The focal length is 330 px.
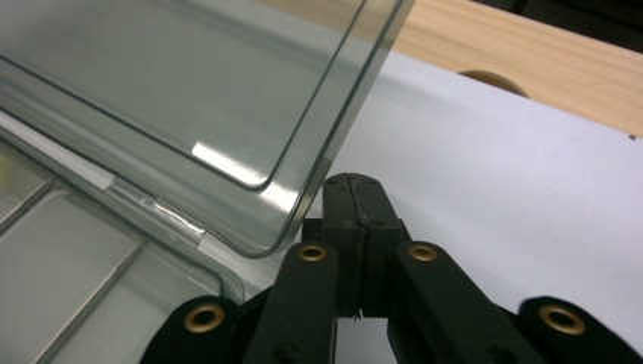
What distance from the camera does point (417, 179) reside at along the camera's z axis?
128 mm

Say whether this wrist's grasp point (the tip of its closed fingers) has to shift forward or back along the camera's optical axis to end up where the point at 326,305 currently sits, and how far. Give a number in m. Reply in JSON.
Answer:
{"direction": "back", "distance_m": 0.057}

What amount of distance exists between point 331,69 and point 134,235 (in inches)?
4.21

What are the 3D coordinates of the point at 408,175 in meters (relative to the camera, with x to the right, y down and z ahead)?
(0.034, -0.002, 0.129)

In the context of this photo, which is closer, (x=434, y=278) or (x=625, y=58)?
(x=434, y=278)

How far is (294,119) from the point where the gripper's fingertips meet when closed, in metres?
0.046

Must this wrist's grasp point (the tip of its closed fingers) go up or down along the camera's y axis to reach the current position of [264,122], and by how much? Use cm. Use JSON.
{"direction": "up", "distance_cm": 3.1}

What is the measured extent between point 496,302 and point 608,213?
57mm

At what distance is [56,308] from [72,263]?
0.015 metres

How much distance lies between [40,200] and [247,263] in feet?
0.292

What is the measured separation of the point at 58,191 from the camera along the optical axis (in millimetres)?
125

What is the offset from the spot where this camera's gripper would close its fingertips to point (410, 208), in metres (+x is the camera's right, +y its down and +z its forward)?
(0.024, 0.003, 0.010)

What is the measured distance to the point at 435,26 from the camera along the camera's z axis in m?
0.207

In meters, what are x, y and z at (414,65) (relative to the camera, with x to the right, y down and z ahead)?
(0.045, -0.055, 0.157)

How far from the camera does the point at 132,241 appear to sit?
0.378ft

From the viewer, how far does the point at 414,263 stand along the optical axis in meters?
0.066

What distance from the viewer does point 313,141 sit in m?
0.130

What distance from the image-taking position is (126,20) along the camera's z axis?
0.170 meters

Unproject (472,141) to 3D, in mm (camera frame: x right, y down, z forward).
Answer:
(63, -16, 136)

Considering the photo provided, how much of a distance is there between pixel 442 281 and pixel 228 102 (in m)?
0.116

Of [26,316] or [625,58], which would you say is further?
[625,58]

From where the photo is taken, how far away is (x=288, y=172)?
0.379 ft

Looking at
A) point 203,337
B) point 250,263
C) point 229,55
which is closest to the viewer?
point 203,337

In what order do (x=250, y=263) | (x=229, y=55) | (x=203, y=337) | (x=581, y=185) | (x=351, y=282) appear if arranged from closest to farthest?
(x=203, y=337), (x=351, y=282), (x=250, y=263), (x=581, y=185), (x=229, y=55)

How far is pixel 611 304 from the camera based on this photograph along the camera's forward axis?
0.105m

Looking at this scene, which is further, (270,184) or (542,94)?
(542,94)

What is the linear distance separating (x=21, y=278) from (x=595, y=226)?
7.87 inches
